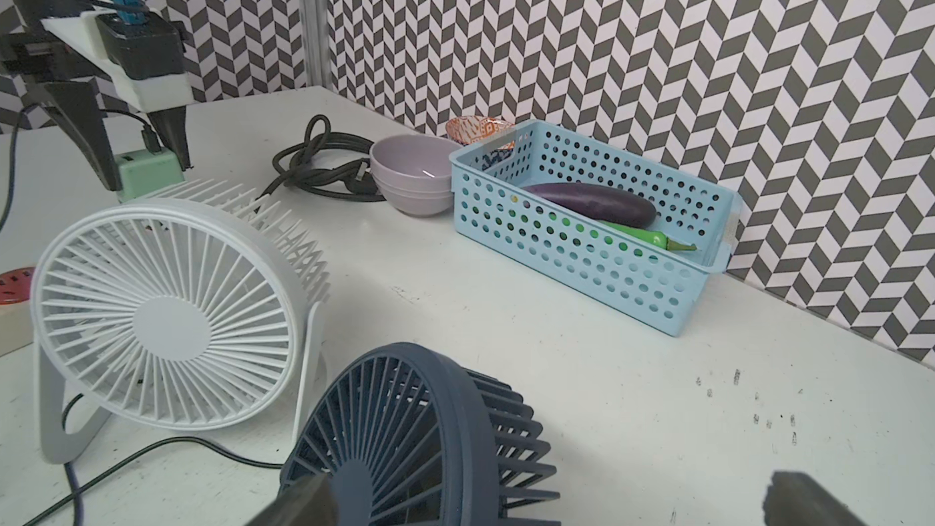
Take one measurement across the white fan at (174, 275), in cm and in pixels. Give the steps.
True size ≈ 13.1 cm
Edges: (165, 189), (192, 430)
Apparent size = sqrt((192 - 165)^2 + (430 - 189)^2) = 243 px
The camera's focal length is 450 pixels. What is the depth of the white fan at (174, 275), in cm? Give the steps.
Distance from the camera = focal length * true size / apparent size = 450 * 13.1 / 243 = 24.3 cm
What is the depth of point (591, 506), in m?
0.288
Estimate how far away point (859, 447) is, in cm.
36.6
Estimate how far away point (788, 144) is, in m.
0.483
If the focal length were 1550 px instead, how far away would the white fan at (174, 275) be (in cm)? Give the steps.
Distance from the camera = focal length * true size / apparent size = 1550 * 13.1 / 243 = 83.6 cm
